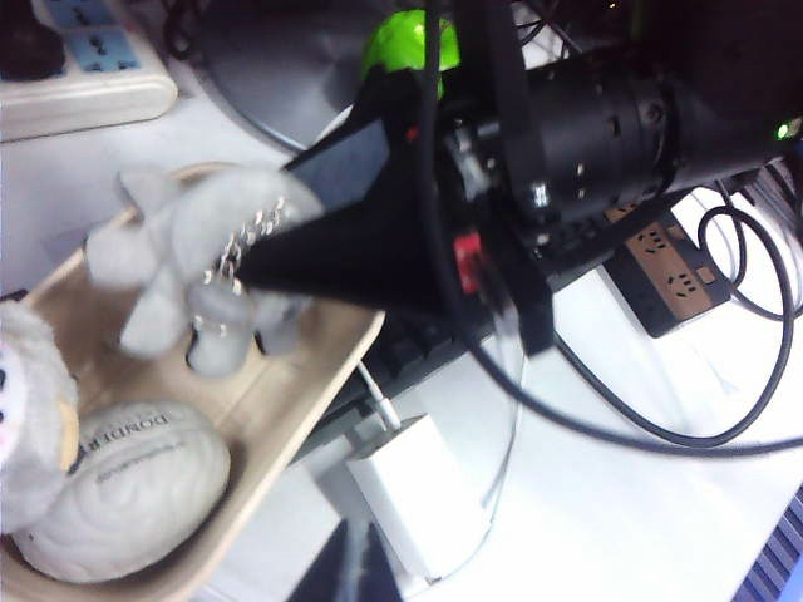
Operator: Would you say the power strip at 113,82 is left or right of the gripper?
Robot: Left.
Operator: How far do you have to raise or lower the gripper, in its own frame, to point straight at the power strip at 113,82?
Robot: 3.0 centimeters up.
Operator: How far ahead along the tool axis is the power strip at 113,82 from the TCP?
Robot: 29.2 centimeters.
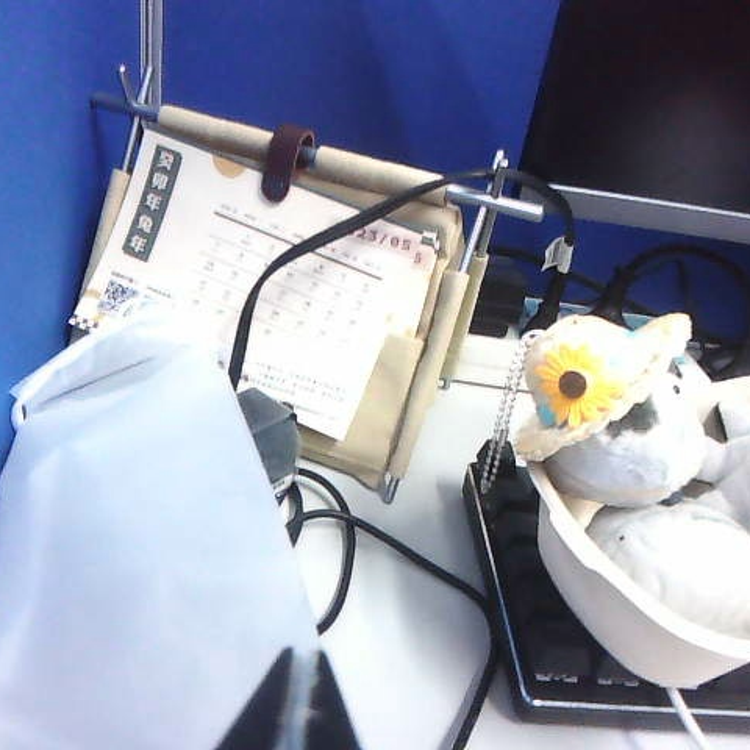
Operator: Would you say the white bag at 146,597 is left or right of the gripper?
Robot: Left.
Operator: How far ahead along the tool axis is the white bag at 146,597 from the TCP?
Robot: 9.0 centimeters.
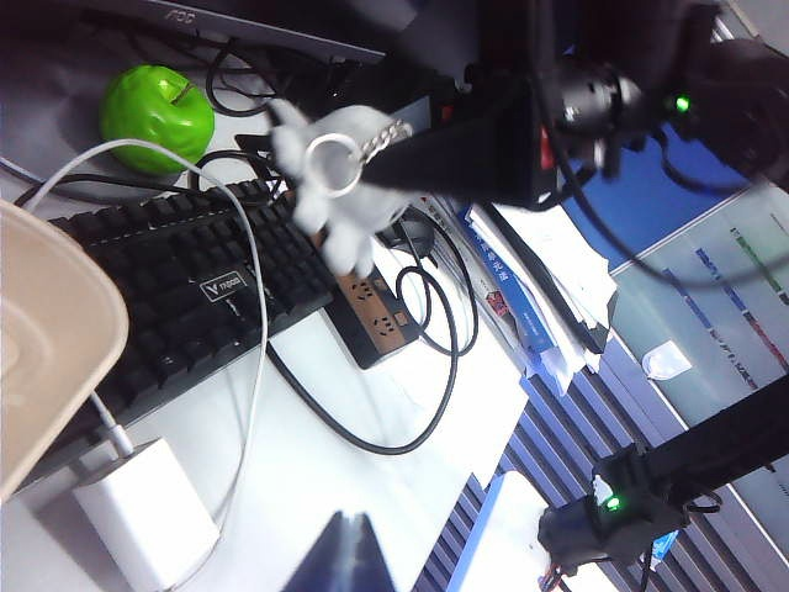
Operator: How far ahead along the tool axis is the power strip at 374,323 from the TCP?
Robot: 39.9 centimeters.
